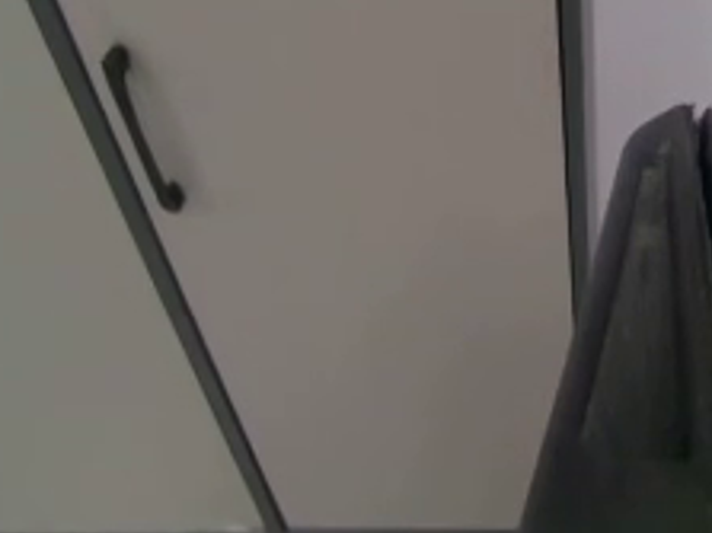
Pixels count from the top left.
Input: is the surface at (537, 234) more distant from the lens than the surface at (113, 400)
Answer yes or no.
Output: No.
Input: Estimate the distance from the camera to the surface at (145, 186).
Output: 57.9 cm from the camera.
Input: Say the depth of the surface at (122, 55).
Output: It's about 51.4 cm away.
